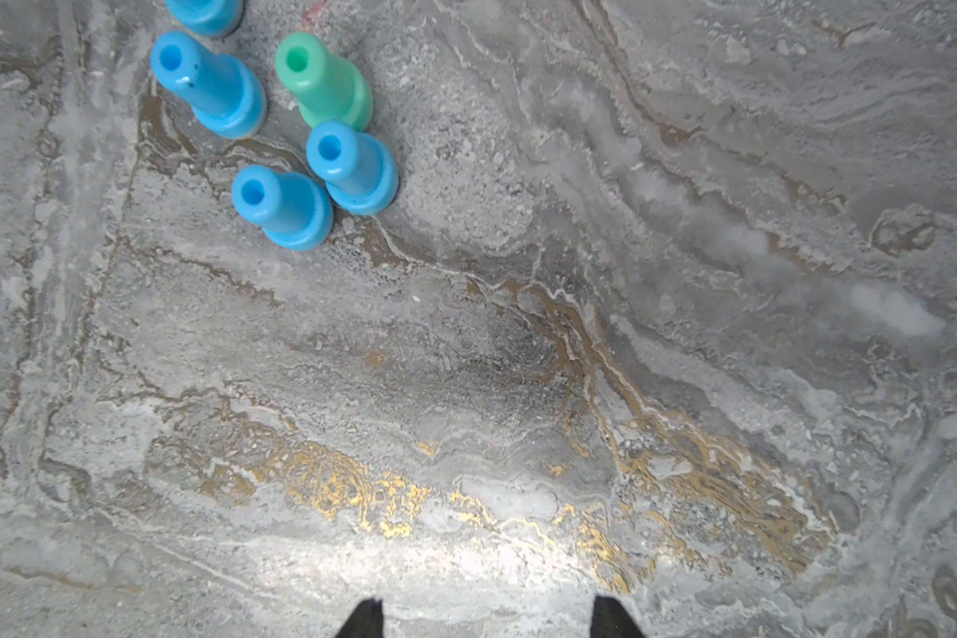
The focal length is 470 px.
If you want to line up with the green stamp at pixel [323, 77], is it a left or a right move? -> Left.
how much further forward from the gripper tips to the green stamp at pixel [323, 77]
Answer in cm. -> 10.8 cm.
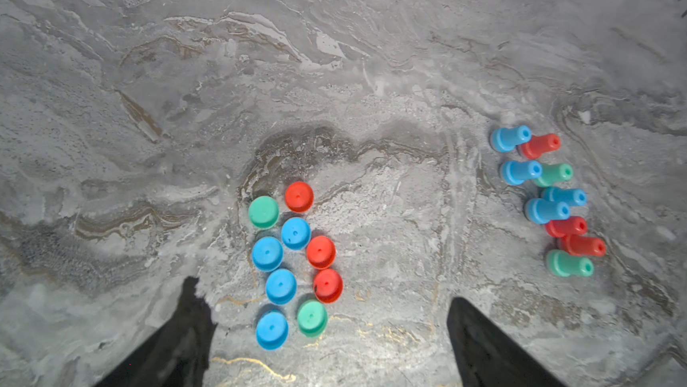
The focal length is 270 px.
If you want to line up with the caps at pixel [281, 286], is it a left or a right move? -> Left.
how much further forward from the gripper tips to the caps at pixel [281, 286]
Answer in cm. -> 9.5 cm.
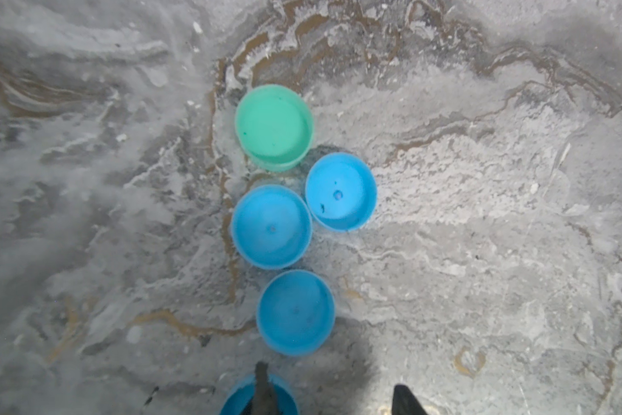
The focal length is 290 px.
If you want to line up with the green cap at pixel [275, 125], is it a left or a right move? -> Left.
how much further forward from the gripper tips to the green cap at pixel [275, 125]
Answer in cm. -> 4.1 cm.
